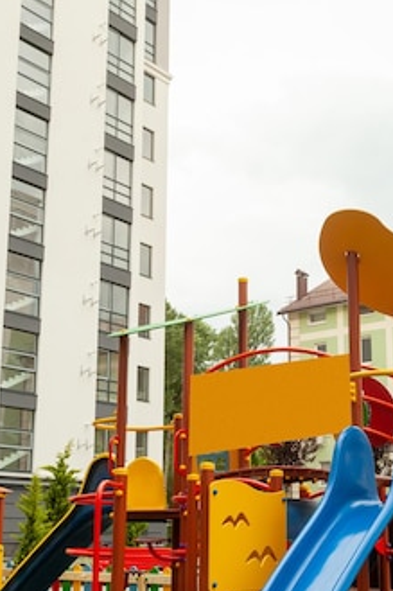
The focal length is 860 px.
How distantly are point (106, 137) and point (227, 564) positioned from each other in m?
28.1

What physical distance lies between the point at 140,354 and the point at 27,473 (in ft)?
23.9

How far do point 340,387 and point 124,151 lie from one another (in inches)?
1097

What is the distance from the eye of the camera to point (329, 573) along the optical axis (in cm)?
571

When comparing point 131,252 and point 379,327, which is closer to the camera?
point 131,252

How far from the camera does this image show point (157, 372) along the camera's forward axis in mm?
33800

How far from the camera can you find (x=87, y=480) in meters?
10.2

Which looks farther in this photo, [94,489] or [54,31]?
[54,31]

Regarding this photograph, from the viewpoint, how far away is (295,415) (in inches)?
268

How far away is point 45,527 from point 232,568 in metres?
14.7

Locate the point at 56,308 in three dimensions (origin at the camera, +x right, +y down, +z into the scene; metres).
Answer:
(-4.75, 0.45, 29.63)

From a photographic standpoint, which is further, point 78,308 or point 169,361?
point 169,361

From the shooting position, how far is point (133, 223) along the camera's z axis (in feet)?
110

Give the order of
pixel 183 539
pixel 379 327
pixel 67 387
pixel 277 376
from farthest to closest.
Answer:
1. pixel 379 327
2. pixel 67 387
3. pixel 183 539
4. pixel 277 376

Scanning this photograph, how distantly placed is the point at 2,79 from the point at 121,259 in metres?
7.59

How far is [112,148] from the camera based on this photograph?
33.2 meters

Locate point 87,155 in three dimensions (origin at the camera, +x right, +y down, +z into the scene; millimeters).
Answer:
(-3940, -5035, 31790)

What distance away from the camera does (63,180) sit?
3081 centimetres

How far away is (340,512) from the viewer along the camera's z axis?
641cm

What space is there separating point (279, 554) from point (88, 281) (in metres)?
24.7

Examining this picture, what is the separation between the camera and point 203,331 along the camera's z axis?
4796 centimetres

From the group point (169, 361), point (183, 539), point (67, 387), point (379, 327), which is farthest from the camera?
point (169, 361)

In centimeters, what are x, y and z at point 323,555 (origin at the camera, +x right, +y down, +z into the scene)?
(90, 183, 596)
